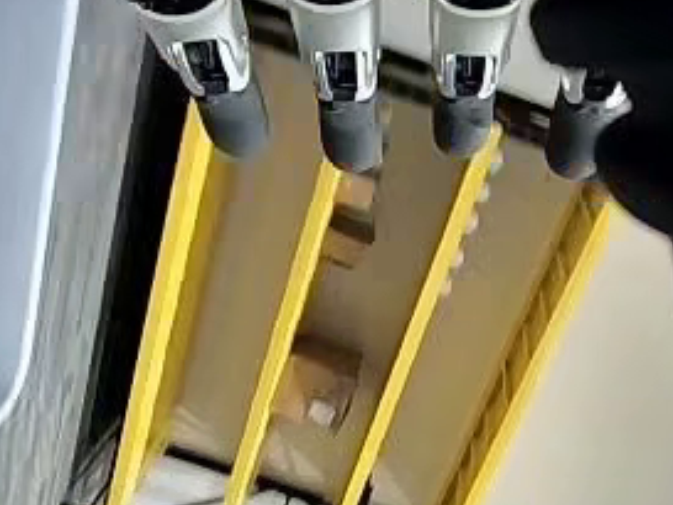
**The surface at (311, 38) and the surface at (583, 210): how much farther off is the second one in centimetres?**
156.3 cm.

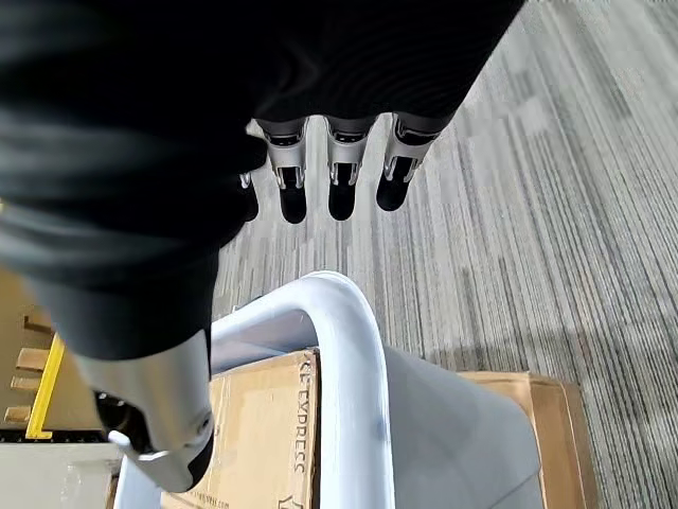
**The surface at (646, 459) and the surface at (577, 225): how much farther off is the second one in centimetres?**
11.1 cm.

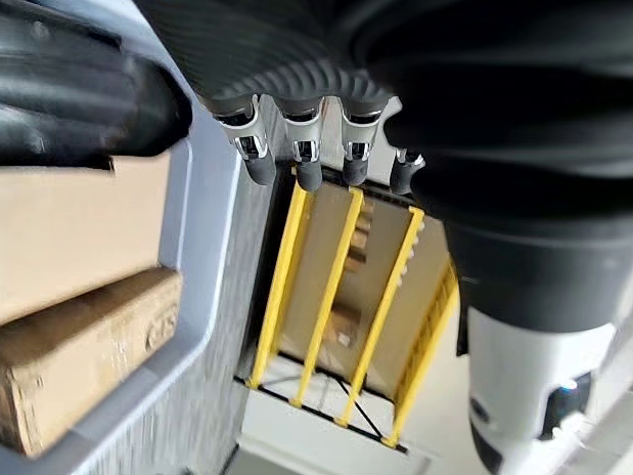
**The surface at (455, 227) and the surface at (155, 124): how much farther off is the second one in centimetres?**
37.5 cm.

